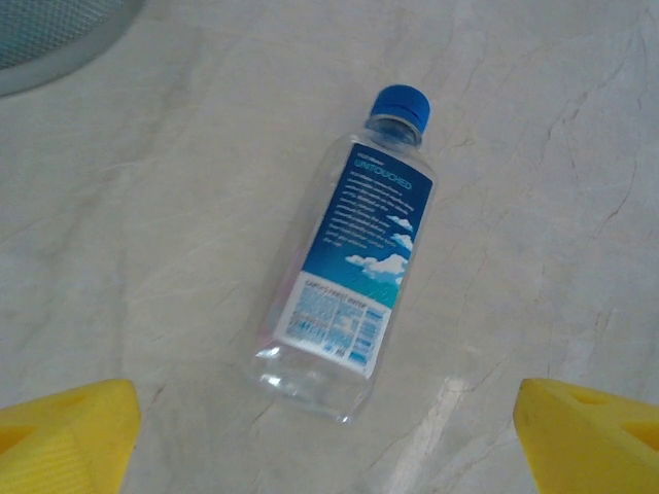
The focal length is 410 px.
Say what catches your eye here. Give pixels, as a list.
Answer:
- clear blue-labelled bottle [345, 268]

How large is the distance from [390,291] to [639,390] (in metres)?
0.186

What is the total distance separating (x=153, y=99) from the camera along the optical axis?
220mm

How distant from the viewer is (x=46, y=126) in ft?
0.672

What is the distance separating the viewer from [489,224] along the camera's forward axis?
0.243 meters

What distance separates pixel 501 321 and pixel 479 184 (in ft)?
0.275

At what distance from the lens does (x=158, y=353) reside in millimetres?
188

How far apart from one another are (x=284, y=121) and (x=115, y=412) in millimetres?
185

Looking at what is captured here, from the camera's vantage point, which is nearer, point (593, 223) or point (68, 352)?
point (68, 352)

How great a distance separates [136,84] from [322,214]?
13.8cm

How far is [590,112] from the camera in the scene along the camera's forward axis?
286 millimetres

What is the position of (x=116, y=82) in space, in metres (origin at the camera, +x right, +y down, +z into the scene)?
(-0.113, -0.090, 0.219)

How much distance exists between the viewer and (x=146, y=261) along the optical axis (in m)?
0.198

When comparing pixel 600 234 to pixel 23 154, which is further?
pixel 600 234

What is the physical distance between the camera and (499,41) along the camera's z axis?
0.285 m

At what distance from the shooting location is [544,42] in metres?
0.294

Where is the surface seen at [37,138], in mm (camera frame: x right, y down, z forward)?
(-145, -56, 202)
